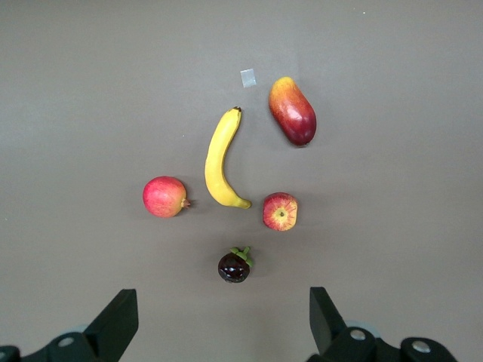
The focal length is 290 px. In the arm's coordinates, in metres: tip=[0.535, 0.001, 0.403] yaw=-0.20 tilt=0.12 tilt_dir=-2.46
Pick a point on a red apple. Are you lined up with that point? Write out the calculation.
Red apple: pixel (281, 205)
Going straight down, the gripper lands at: (254, 178)
Gap right in the image ≈ 0.049 m
Gap up in the image ≈ -0.038 m
Image right, in the arm's axes = (cos(yaw), sin(yaw)) = (cos(-0.20), sin(-0.20)) = (0.980, -0.199)
Image up, in the arm's axes = (-sin(yaw), cos(yaw)) = (0.199, 0.980)
Move = gap right × image right + gap up × image up = 0.049 × (0.980, -0.199) + (-0.038) × (0.199, 0.980) = (0.040, -0.047) m
Target = tip + move = (0.535, 0.001) + (0.040, -0.047) = (0.575, -0.046) m
Distance to move = √(0.040² + (-0.047)²) = 0.062 m
Lined up (within 0.02 m)? 0.062 ≥ 0.02, so no
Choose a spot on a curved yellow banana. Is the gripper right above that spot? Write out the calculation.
Curved yellow banana: pixel (220, 188)
Going straight down, the gripper lands at: (254, 178)
Gap right in the image ≈ -0.062 m
Gap up in the image ≈ -0.013 m
Image right, in the arm's axes = (cos(yaw), sin(yaw)) = (cos(-0.20), sin(-0.20)) = (0.980, -0.199)
Image up, in the arm's axes = (-sin(yaw), cos(yaw)) = (0.199, 0.980)
Move = gap right × image right + gap up × image up = -0.062 × (0.980, -0.199) + (-0.013) × (0.199, 0.980) = (-0.063, 0.000) m
Target = tip + move = (0.535, 0.001) + (-0.063, 0.000) = (0.472, 0.001) m
Distance to move = √((-0.063)² + 0.000²) = 0.063 m
Lined up (within 0.02 m)? 0.063 ≥ 0.02, so no
